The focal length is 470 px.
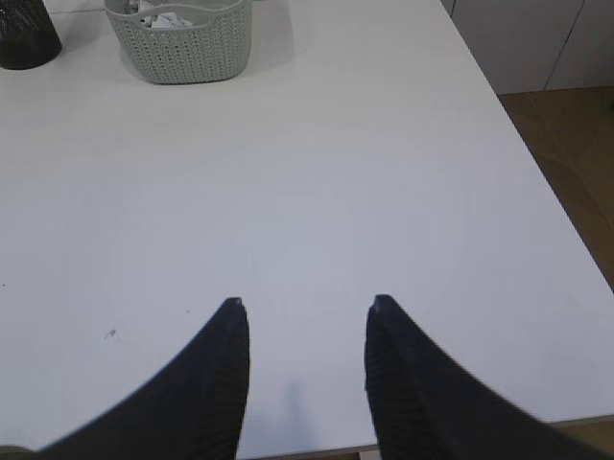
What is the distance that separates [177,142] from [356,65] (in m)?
0.235

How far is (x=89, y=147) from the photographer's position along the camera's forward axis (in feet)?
1.595

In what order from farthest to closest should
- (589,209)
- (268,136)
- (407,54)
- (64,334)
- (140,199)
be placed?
(589,209)
(407,54)
(268,136)
(140,199)
(64,334)

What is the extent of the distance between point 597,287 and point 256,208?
0.289 metres

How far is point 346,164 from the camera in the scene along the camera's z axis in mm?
466

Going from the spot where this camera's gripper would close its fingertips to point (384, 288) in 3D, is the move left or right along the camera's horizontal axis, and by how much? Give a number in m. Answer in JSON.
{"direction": "right", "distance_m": 0.062}

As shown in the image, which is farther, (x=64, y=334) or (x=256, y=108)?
(x=256, y=108)

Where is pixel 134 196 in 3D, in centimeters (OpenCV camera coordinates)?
(-16.3, -1.4, 44.3)

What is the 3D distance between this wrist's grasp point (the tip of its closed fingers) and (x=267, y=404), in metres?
0.231

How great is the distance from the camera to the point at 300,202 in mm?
436

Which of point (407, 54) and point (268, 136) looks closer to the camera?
point (268, 136)

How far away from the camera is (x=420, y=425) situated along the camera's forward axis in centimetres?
7.2

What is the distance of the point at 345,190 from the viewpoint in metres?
0.444

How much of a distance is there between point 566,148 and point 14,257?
148.3 centimetres

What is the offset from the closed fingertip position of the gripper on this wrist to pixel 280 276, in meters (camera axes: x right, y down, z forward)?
(-0.022, 0.028, 0.265)

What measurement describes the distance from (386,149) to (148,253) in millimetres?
249

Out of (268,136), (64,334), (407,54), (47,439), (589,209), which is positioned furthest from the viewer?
(589,209)

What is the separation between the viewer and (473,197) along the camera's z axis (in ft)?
1.427

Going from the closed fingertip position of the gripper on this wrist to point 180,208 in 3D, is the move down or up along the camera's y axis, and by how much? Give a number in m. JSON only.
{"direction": "up", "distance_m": 0.029}

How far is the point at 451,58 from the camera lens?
57.6 centimetres

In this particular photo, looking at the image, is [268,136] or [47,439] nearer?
[47,439]

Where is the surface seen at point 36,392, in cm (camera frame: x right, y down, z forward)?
(-18.9, 12.6, 33.1)

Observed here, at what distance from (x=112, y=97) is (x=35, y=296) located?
0.834ft

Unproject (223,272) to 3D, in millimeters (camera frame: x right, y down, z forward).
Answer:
(-71, 50, 390)

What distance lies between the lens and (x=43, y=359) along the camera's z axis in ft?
1.134

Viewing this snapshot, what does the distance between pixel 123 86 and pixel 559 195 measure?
1201 mm

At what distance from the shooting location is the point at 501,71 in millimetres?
1534
